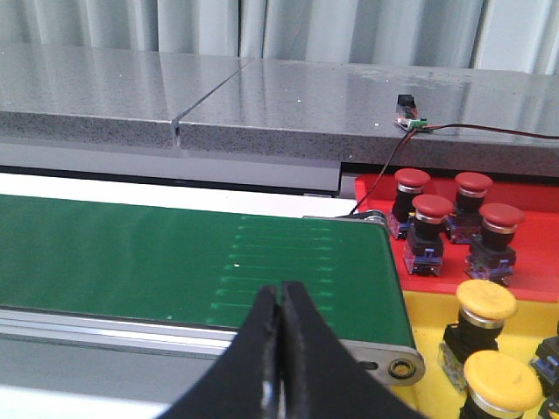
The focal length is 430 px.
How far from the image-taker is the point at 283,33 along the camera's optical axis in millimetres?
1084

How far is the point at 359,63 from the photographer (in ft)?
3.65

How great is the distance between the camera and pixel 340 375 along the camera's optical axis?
73 millimetres

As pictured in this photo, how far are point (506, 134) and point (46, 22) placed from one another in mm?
1082

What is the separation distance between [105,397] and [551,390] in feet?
1.02

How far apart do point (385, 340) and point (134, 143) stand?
0.44 m

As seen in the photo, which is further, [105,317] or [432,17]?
[432,17]

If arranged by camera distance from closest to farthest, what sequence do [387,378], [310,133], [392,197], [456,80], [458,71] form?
[387,378] < [310,133] < [392,197] < [456,80] < [458,71]

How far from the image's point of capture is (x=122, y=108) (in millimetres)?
607

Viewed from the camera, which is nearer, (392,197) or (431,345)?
(431,345)

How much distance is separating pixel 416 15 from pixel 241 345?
1.15 metres

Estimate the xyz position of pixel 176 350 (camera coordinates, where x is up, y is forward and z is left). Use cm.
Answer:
(-8.8, 27.4, 6.5)

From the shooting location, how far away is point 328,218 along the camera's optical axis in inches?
15.56

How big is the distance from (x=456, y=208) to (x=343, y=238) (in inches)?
7.44

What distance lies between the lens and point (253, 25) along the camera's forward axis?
41.99 inches

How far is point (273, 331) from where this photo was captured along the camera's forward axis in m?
0.09

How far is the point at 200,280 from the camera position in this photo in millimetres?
309

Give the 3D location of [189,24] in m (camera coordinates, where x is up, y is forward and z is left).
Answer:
(0.461, 1.073, 0.224)

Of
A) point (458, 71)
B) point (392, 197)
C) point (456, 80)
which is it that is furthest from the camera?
point (458, 71)

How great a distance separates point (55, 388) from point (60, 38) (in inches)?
41.25

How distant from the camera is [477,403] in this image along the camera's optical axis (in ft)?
0.75

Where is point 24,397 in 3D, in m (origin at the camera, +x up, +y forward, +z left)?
(-0.130, 0.302, 0.176)

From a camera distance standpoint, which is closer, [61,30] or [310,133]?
[310,133]
